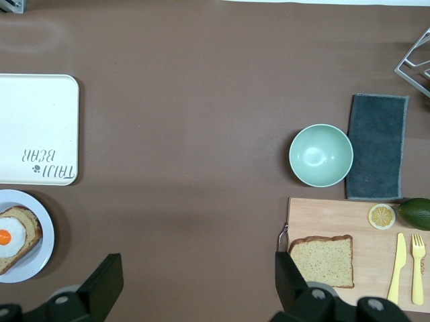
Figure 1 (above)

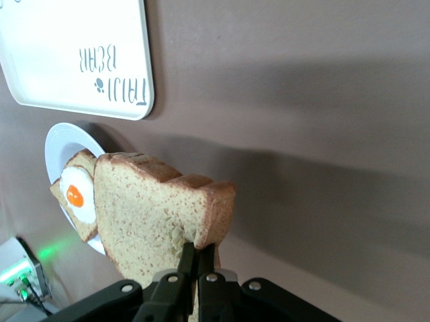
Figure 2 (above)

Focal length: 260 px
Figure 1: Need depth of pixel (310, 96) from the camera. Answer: about 59.1 centimeters
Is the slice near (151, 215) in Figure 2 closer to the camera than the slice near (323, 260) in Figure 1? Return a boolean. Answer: true
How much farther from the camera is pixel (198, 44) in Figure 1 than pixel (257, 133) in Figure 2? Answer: 37.0 centimeters
